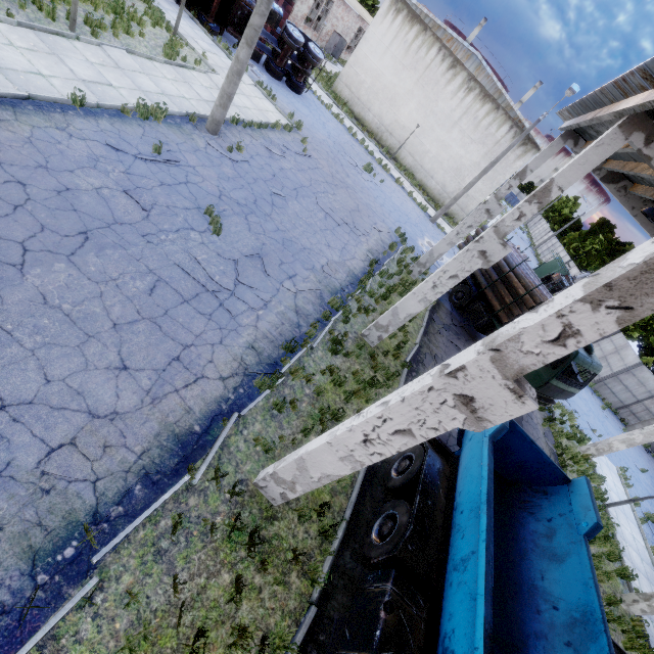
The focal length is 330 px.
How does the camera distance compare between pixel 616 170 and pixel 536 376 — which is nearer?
pixel 616 170

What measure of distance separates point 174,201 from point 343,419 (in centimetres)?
743

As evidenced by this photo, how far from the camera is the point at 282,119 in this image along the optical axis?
58.6 feet

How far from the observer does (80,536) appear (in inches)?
169

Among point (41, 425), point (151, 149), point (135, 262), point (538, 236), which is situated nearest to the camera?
point (41, 425)

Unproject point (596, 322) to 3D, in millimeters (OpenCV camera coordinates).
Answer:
(2155, -37, 2617)

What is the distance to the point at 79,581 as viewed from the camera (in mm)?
4074

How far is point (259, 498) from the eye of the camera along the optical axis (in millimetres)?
5949

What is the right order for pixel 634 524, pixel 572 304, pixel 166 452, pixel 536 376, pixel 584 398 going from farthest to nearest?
1. pixel 584 398
2. pixel 634 524
3. pixel 536 376
4. pixel 166 452
5. pixel 572 304

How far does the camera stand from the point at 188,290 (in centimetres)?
759

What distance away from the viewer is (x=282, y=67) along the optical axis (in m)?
21.3

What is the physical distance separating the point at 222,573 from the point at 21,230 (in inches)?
274

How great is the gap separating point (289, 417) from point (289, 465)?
6.84 ft

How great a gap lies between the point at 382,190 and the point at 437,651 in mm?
22200

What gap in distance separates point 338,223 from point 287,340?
7.97 metres

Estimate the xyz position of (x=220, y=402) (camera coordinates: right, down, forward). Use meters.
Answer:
(-2.13, 1.50, 6.53)

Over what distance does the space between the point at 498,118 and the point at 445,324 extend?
20.2 metres

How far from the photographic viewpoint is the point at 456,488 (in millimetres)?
6773

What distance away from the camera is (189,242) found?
8.46 meters

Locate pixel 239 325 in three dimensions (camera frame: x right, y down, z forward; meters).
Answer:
(-2.12, -0.04, 7.93)

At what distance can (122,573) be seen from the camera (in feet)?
14.3

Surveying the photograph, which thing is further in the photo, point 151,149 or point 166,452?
point 151,149
